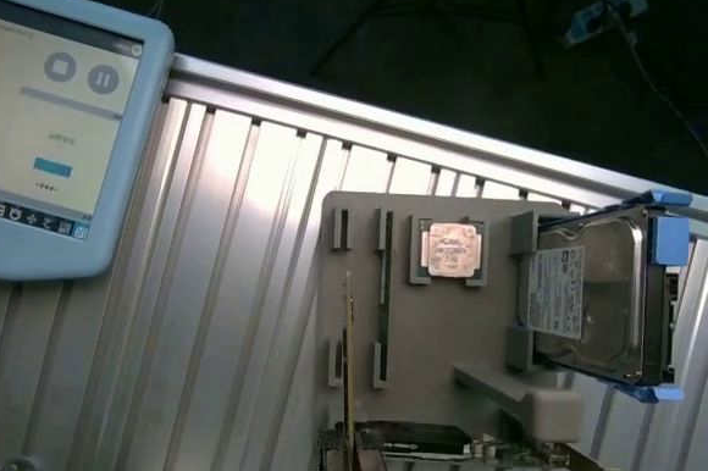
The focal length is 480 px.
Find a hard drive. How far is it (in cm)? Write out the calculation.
Position in the image: (598, 286)
Edge pixels: (591, 373), (610, 210)
Apparent span = √((610 − 591)² + (373 − 210)²) = 164 px
Physical span ≈ 10.2 cm
Distance from the camera = focal length × physical span / apparent span = 480 × 10.2 / 164 = 29.9 cm
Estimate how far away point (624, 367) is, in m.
0.273
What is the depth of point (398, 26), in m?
1.254
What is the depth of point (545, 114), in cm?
126.3
